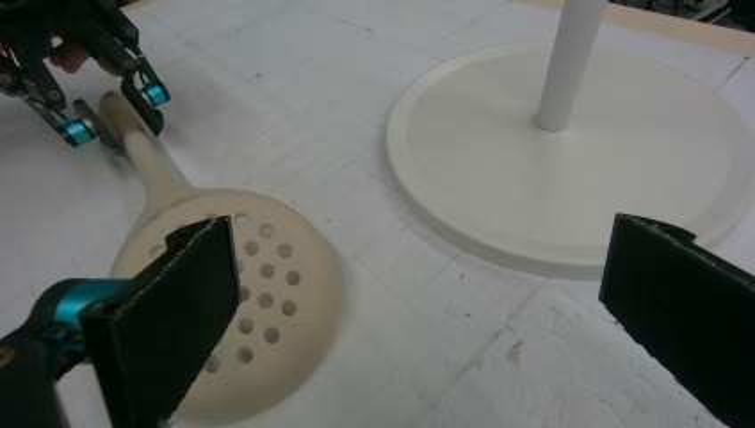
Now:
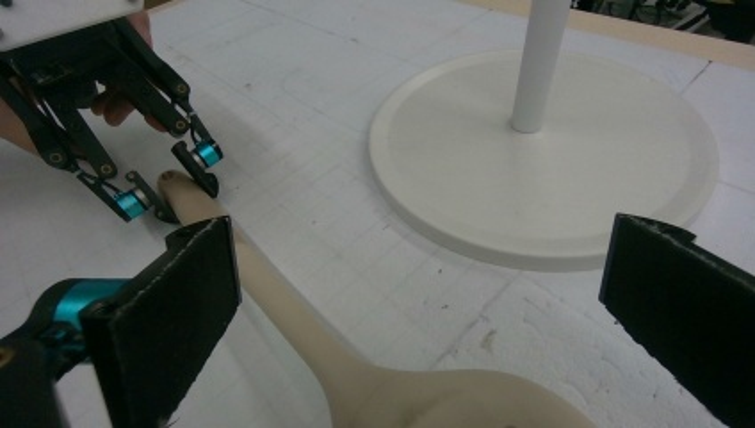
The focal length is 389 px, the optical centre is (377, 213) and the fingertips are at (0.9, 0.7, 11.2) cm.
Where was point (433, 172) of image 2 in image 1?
[454, 170]
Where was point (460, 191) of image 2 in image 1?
[482, 192]
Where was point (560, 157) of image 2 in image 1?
[588, 158]
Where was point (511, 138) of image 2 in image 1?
[536, 136]
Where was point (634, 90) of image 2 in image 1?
[666, 87]
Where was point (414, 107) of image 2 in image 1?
[433, 101]
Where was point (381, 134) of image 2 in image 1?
[399, 128]
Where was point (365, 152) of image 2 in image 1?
[382, 147]
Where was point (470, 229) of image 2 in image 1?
[495, 232]
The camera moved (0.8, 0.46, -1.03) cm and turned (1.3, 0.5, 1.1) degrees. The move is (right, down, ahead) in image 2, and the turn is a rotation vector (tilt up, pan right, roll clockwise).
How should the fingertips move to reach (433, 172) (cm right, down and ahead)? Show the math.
In image 1: (454, 170)
Lens distortion: small
With the camera's turn undone = (454, 170) rotated by (-1.3, -0.5, -1.1) degrees = (450, 178)
Shift in x = 450 - 433 = 17 px
Pixels from centre = 450 - 377 = 73 px
Depth = (focal length · move right - pixels from centre · move ahead) / shift = (389 · 0.8 - 73 · (-1.03)) / 17 = (311.2 - (-75.19)) / 17 = 386.39 / 17 = 22.7 cm
Right of the camera = (x - centre x) · depth / focal length = (433 - 377) · 22.7 / 389 = 3.3 cm
Down from the camera = (y - centre y) · depth / focal length = (172 - 213) · 22.7 / 389 = -2.4 cm
From the fingertips = (right, down, depth) - fingertips = (3.3, -2.4, 22.7) - (0.9, 0.7, 11.2) = (2.4, -3.1, 11.5) cm
Would the fingertips close on that exact spot? no
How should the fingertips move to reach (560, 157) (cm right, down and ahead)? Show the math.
In image 1: (588, 158)
Lens distortion: small
With the camera's turn undone = (588, 158) rotated by (-1.3, -0.5, -1.1) degrees = (582, 163)
Shift in x = 582 - 560 = 22 px
Pixels from centre = 582 - 377 = 205 px
Depth = (focal length · move right - pixels from centre · move ahead) / shift = (389 · 0.8 - 205 · (-1.03)) / 22 = (311.2 - (-211.15)) / 22 = 522.35 / 22 = 23.7 cm
Right of the camera = (x - centre x) · depth / focal length = (560 - 377) · 23.7 / 389 = 11.1 cm
Down from the camera = (y - centre y) · depth / focal length = (157 - 213) · 23.7 / 389 = -3.4 cm
From the fingertips = (right, down, depth) - fingertips = (11.1, -3.4, 23.7) - (0.9, 0.7, 11.2) = (10.2, -4.1, 12.5) cm
Would the fingertips close on that exact spot? no
